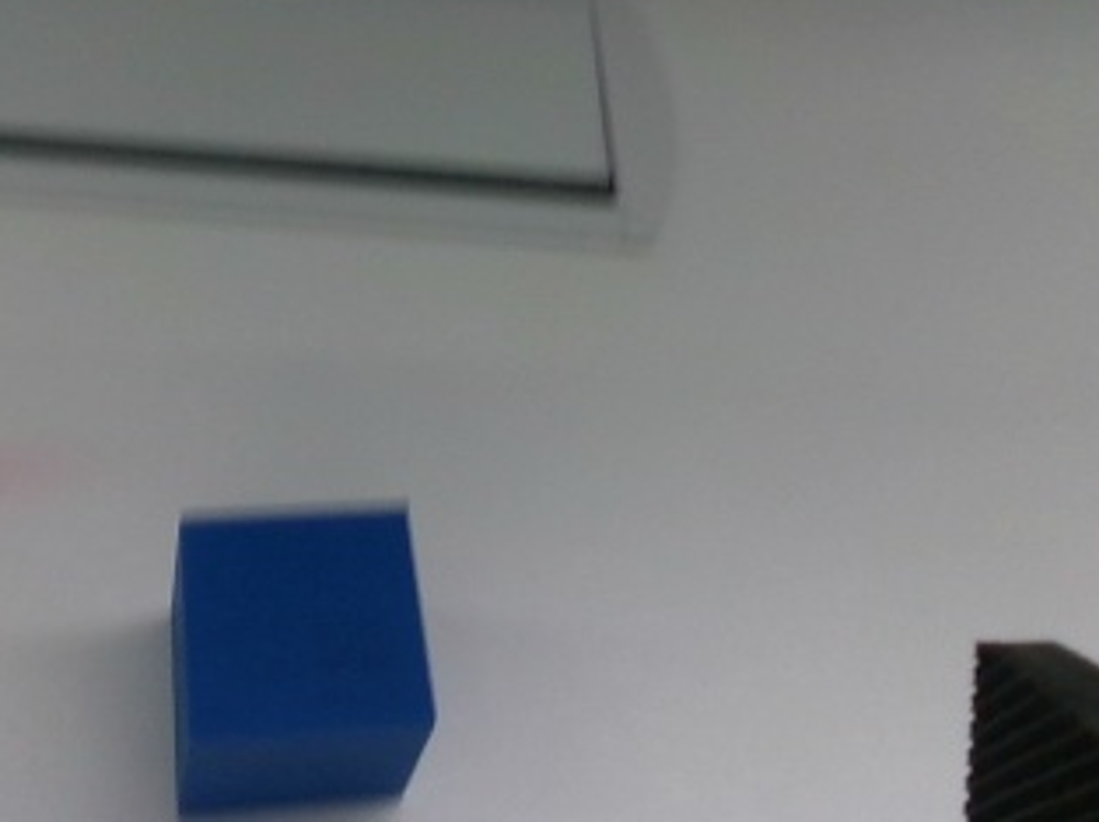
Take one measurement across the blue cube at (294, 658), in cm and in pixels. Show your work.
Real size ≈ 5.1 cm
Endpoints: (175, 665), (423, 652)
Size in pixels = sqrt((423 - 175)^2 + (665 - 652)^2) = 248 px
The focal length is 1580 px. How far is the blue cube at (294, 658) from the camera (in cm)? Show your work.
Depth = focal length * real size / size in pixels = 1580 * 5.1 / 248 = 32.5 cm
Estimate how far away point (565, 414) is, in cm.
44.1
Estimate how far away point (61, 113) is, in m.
0.48
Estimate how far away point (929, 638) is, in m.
0.41
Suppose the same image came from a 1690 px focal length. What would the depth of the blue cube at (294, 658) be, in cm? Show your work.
Depth = focal length * real size / size in pixels = 1690 * 5.1 / 248 = 34.8 cm
